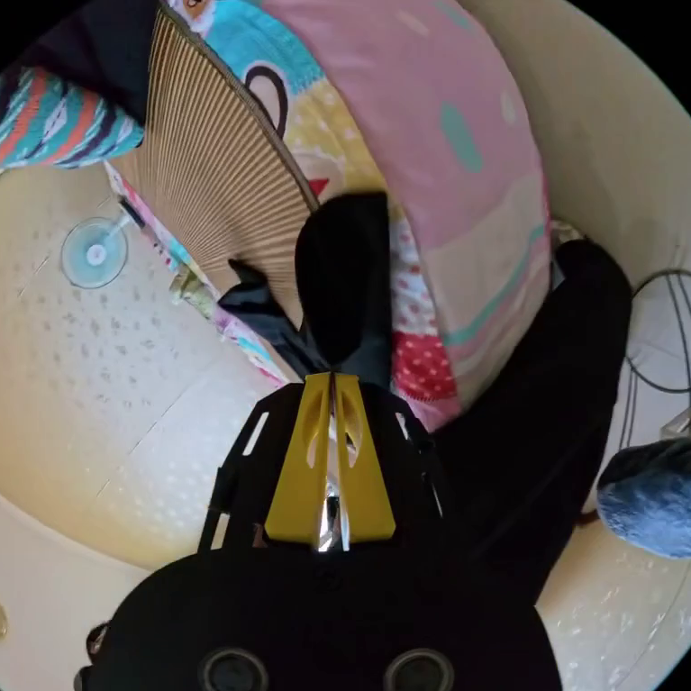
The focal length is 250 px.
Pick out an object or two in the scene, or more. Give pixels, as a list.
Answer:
- black pants (345, 267)
- pink quilt (453, 122)
- mat (210, 168)

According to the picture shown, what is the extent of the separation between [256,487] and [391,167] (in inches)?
6.80

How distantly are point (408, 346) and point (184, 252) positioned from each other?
33.35 inches

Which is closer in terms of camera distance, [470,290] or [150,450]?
[470,290]

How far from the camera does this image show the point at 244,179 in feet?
0.718

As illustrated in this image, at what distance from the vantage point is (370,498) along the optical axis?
62mm

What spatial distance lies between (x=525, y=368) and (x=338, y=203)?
30.2 centimetres

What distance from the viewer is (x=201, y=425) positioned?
57.95 inches

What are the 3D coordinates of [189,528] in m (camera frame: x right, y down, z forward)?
(-1.328, 1.518, 1.504)

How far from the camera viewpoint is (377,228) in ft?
0.514

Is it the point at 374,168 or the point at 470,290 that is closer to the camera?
the point at 374,168

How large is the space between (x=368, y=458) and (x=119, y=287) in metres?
1.587

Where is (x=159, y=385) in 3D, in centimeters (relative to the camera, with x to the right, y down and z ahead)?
(-113.3, 20.7, 125.9)

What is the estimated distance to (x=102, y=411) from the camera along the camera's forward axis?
3.403 feet

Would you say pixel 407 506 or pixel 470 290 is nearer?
pixel 407 506

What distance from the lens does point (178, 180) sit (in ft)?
1.014

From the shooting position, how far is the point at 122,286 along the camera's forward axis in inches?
40.42

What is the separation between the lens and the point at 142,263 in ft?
3.508
